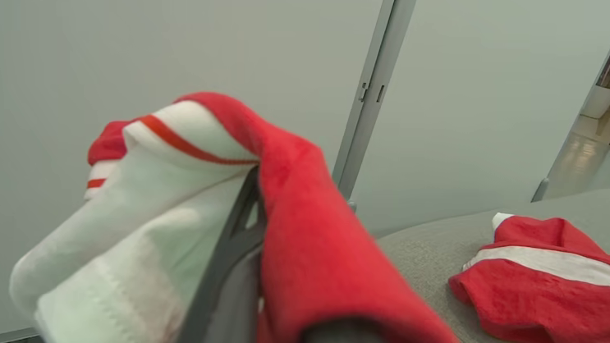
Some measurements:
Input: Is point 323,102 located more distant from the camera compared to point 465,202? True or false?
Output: false
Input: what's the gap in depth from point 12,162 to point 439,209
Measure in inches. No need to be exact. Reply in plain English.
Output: Around 26 inches, I think.
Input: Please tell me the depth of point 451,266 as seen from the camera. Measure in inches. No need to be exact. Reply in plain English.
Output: 21 inches, roughly.
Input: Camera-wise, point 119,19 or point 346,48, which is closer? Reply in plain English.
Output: Pretty sure it's point 119,19.
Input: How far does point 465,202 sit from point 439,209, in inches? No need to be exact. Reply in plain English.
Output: Roughly 5 inches.
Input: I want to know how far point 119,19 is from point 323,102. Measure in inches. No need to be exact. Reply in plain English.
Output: 14 inches
